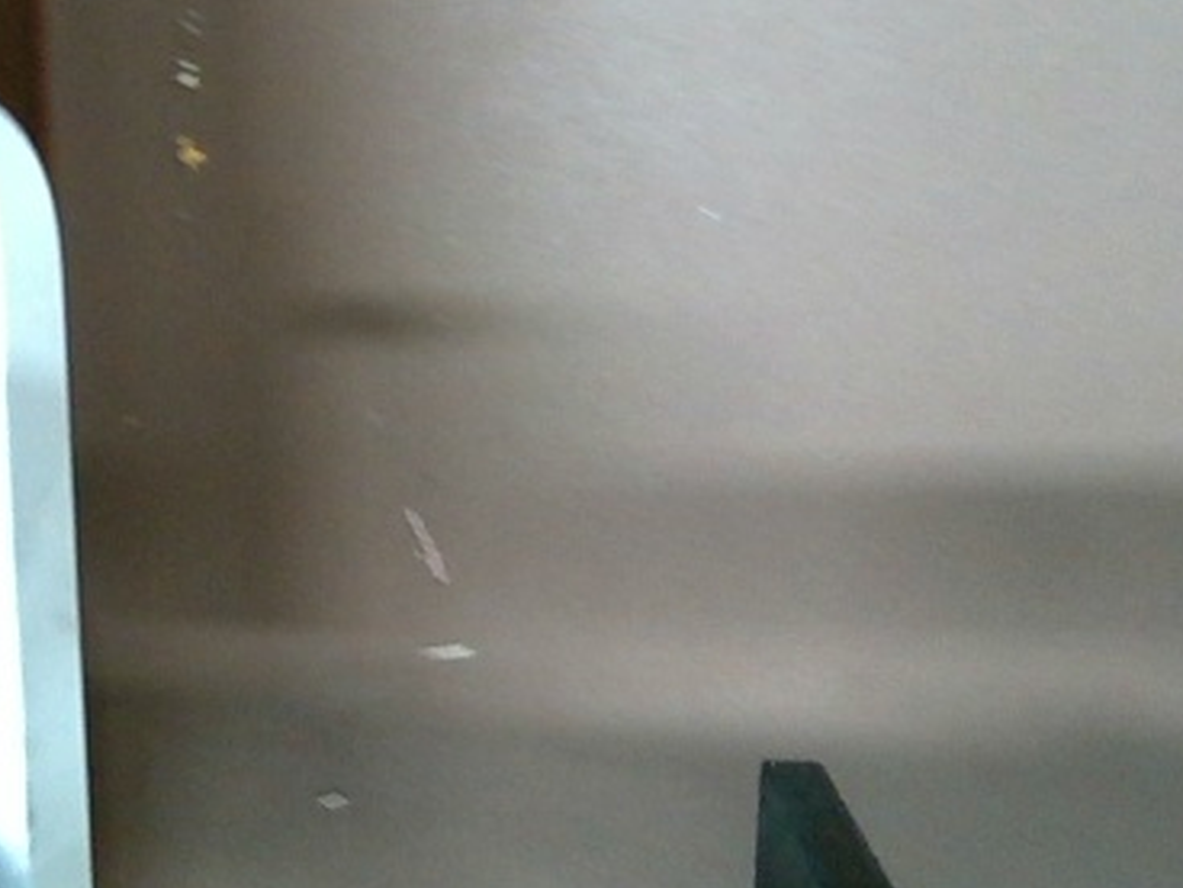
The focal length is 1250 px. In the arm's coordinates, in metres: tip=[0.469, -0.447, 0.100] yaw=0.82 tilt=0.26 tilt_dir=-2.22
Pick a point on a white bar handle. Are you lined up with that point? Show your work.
White bar handle: pixel (17, 500)
Spot straight below the gripper: (557, 545)
Gap right in the picture ≈ -0.024 m
Gap up in the picture ≈ 0.049 m
Picture right, in the arm's axes = (cos(yaw), sin(yaw)) = (cos(0.82), sin(0.82)) = (0.682, 0.731)
Picture up, in the arm's axes = (-sin(yaw), cos(yaw)) = (-0.731, 0.682)
Move = gap right · picture right + gap up · picture up = -0.024 · (0.682, 0.731) + 0.049 · (-0.731, 0.682) = (-0.052, 0.016) m
Target = tip + move = (0.469, -0.447) + (-0.052, 0.016) = (0.417, -0.431) m
Length of the move = √((-0.052)² + 0.016²) = 0.054 m
Lined up (within 0.02 m)? 0.054 ≥ 0.02, so no
